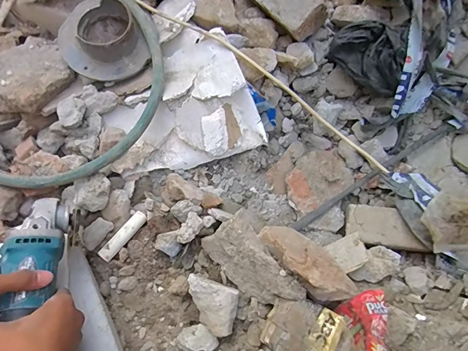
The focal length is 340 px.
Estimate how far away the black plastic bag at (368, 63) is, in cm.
61.3
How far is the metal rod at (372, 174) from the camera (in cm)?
61.8
